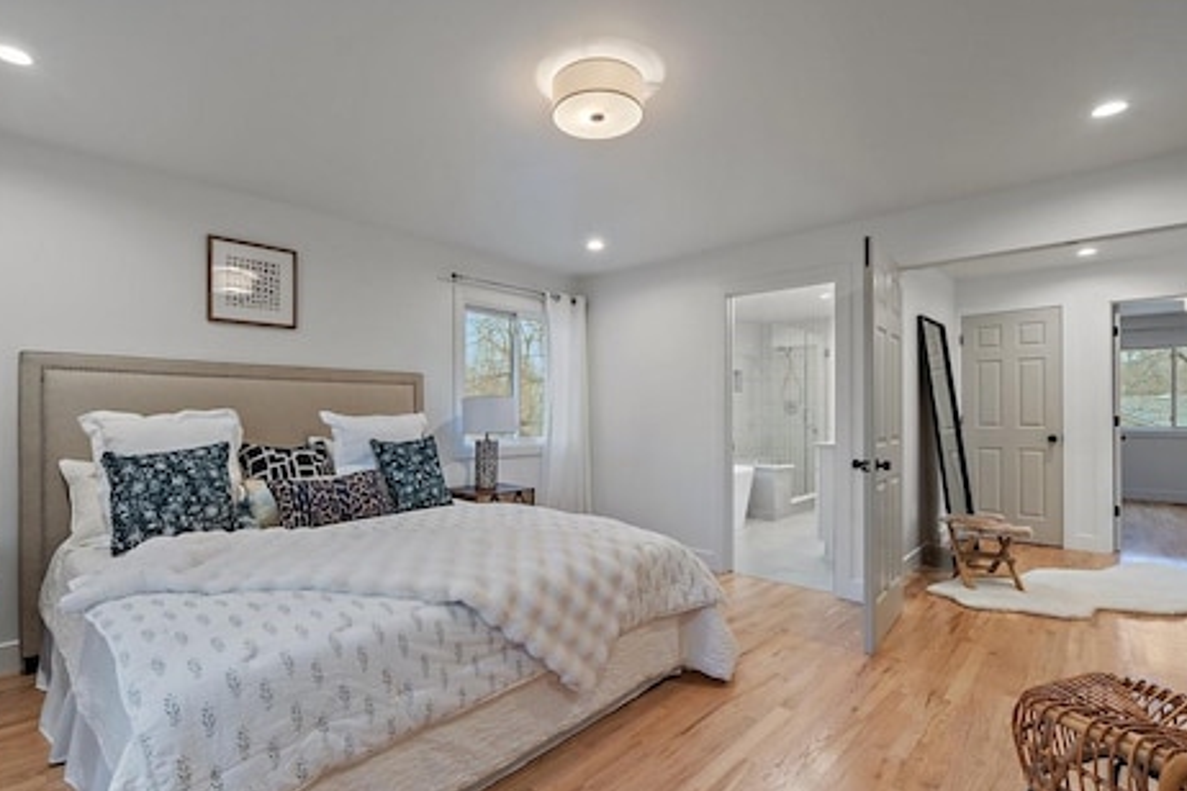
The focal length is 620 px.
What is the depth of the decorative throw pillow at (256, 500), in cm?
292.4
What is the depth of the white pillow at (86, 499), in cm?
273.0
